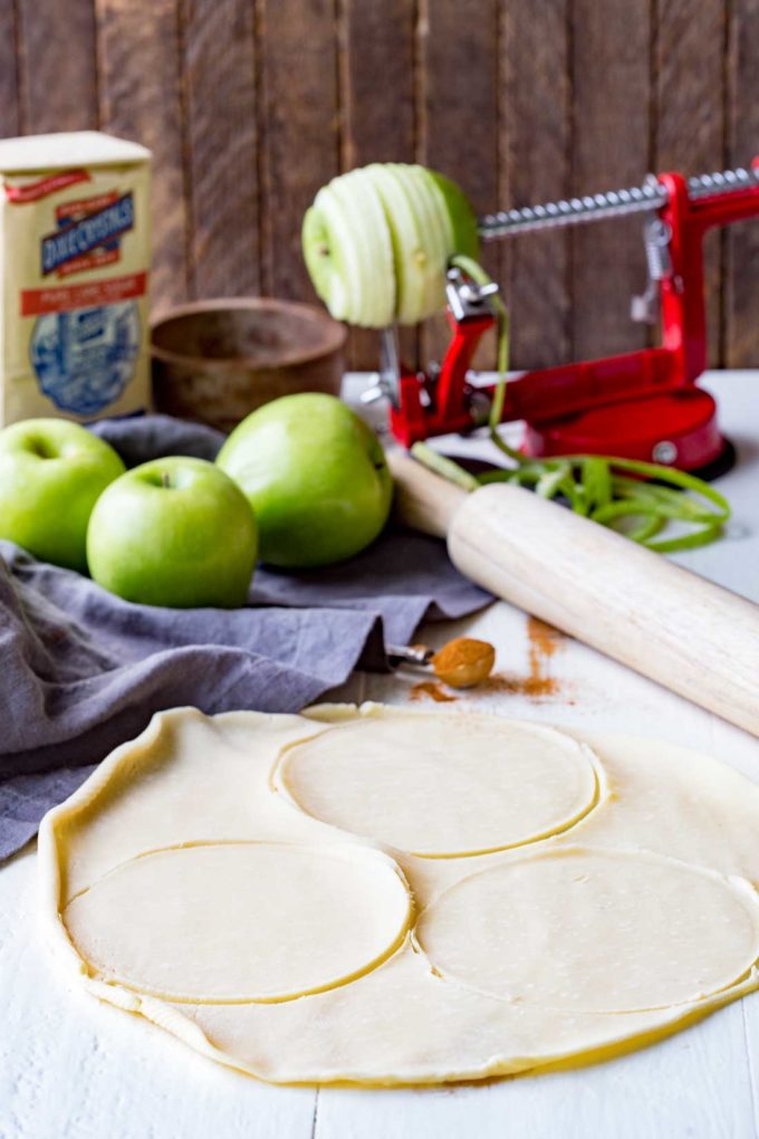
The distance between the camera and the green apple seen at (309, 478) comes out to 108.3 centimeters.
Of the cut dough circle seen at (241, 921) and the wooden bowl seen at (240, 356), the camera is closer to the cut dough circle.
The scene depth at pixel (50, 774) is 92.7 centimeters.
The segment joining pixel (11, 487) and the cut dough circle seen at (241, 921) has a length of 29.9 centimeters.
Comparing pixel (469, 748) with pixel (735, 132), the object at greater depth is pixel (735, 132).
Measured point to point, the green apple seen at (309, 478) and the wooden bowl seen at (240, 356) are 26.9 centimeters apart.
